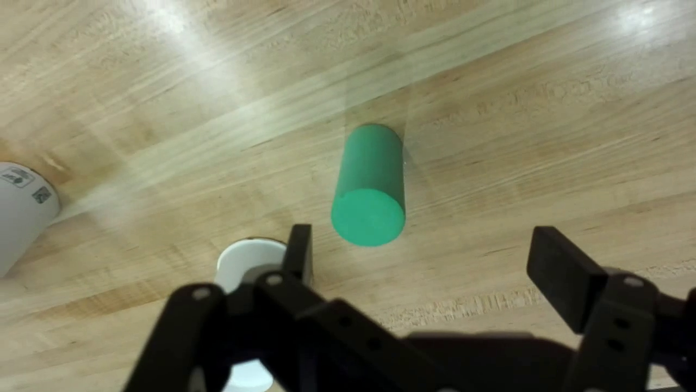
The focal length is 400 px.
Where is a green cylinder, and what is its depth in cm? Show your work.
Pixel: (370, 191)
Endpoints: (335, 184), (404, 184)
Size in pixels = 404 - 335 = 69 px
Real size ~ 3.6 cm
Depth = focal length * real size / size in pixels = 400 * 3.6 / 69 = 20.9 cm
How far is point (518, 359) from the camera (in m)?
0.09
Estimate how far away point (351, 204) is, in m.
0.20
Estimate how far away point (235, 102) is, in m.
0.26
